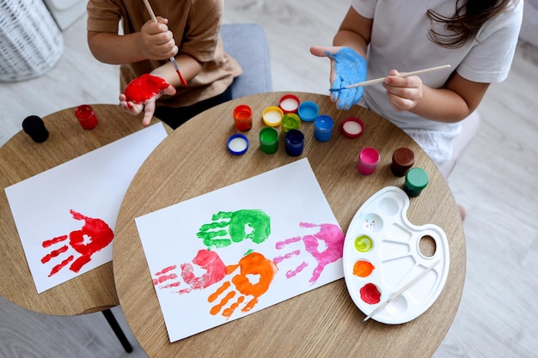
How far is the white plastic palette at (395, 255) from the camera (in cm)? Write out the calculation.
Endpoints: (395, 186), (395, 324)
Real size ≈ 27.2 cm
Size in the image = 324 - 186 = 138 px
Focal length ≈ 430 px
Distance = focal length · real size / size in the image = 430 · 27.2 / 138 = 84.8 cm
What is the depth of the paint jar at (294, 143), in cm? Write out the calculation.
Endpoints: (294, 129), (294, 157)
Real size ≈ 6.2 cm
Size in the image = 157 - 129 = 28 px
Distance = focal length · real size / size in the image = 430 · 6.2 / 28 = 95.2 cm
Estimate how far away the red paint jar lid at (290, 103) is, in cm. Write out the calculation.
Endpoints: (278, 103), (300, 103)
Real size ≈ 5.2 cm
Size in the image = 300 - 278 = 22 px
Distance = focal length · real size / size in the image = 430 · 5.2 / 22 = 101.6 cm
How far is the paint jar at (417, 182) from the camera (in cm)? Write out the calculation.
Endpoints: (415, 167), (415, 197)
Real size ≈ 6.3 cm
Size in the image = 197 - 167 = 30 px
Distance = focal length · real size / size in the image = 430 · 6.3 / 30 = 90.3 cm
